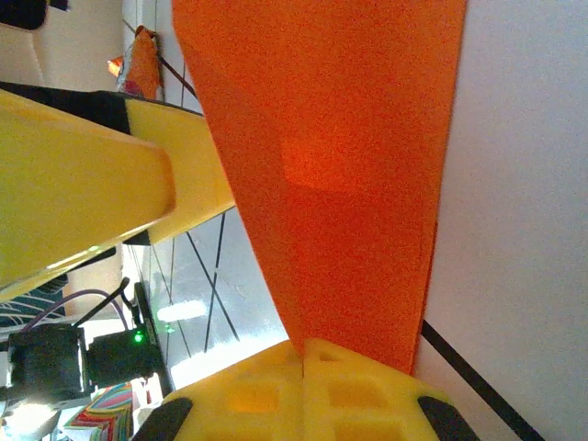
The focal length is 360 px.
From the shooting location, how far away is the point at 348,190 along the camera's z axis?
4.03 inches

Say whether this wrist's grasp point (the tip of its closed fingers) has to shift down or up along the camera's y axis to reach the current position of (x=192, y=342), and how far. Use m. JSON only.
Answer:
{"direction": "down", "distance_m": 0.059}

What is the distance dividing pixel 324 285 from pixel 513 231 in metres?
0.054

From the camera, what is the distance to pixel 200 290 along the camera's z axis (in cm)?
25.3

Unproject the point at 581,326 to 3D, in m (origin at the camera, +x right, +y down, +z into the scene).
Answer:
(0.047, 0.017, 0.059)

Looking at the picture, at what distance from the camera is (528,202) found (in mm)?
64

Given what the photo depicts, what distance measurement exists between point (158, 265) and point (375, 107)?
0.346 metres

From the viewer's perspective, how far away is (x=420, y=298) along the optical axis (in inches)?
3.48

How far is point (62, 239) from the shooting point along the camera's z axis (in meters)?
0.070

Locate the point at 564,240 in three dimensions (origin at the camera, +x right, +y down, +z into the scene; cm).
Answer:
(4.5, 0.3, 6.0)

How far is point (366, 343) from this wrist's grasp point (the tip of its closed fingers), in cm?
2.1

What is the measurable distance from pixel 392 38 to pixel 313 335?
0.270 ft

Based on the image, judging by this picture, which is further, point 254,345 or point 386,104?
point 254,345

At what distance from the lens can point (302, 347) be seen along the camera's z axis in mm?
82

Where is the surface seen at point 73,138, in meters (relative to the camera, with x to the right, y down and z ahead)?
(-0.042, -0.017, 0.069)

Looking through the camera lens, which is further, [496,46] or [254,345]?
[254,345]

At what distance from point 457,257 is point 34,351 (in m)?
0.446

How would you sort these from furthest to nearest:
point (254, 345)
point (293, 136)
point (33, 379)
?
point (33, 379) → point (254, 345) → point (293, 136)

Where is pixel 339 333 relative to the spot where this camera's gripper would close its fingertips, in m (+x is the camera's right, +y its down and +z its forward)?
(0.011, -0.002, 0.013)

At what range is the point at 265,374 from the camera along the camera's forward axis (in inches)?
2.82

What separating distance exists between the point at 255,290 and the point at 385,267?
0.088 m

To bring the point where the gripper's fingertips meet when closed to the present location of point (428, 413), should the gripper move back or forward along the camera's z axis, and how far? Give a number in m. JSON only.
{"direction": "back", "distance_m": 0.036}

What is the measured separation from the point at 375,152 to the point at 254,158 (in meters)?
0.040

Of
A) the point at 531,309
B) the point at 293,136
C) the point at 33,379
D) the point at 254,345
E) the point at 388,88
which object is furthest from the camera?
the point at 33,379

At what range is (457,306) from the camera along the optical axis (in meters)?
0.079

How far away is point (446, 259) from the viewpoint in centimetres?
8.0
